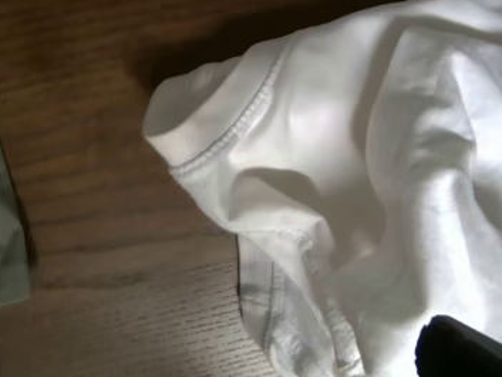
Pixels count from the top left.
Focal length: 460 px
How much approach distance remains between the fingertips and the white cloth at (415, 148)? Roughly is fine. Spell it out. eight centimetres
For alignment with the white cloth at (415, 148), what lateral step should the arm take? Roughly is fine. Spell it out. eight centimetres to the right
